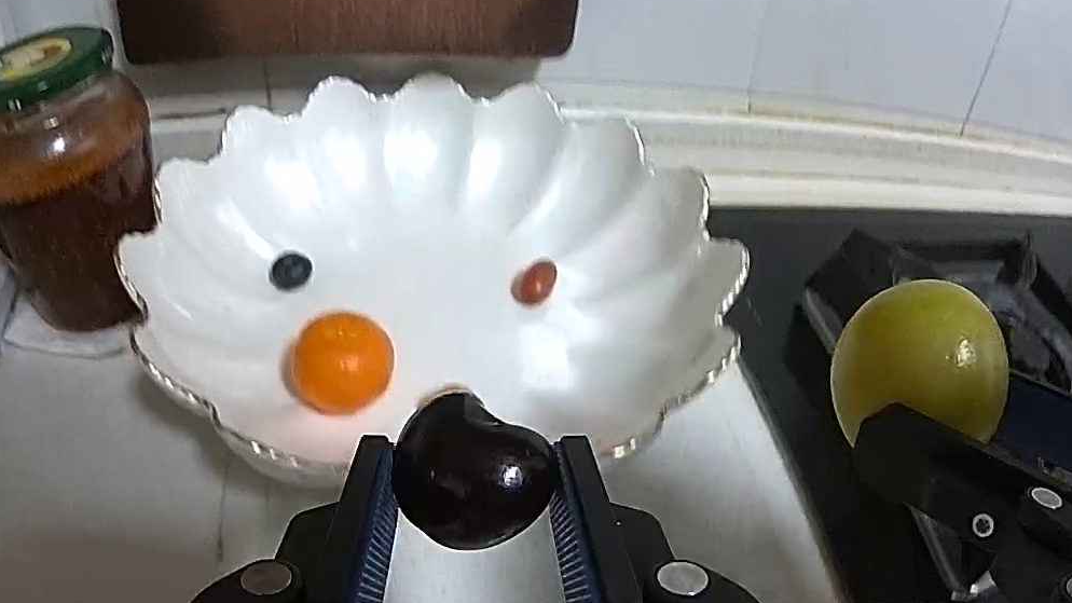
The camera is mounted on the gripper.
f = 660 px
- A list of the two items meant to run from right to left was accidentally written left to right. Which item heads that mistaken list, the reddish-brown date or the blueberry?
A. the reddish-brown date
B. the blueberry
- B
- Sweeping upward from the bottom border of the picture, would the blueberry be reached before the small orange fruit at (342, 362)?
A. no
B. yes
- A
- Pushing the reddish-brown date in a straight line until it touches the small orange fruit at (342, 362): which way does the reddish-brown date travel in the camera's view, right or left?
A. right
B. left
- B
- If I push the blueberry from its left side, will it move toward the centre or away from the centre of the photo?
A. toward the centre
B. away from the centre
- A
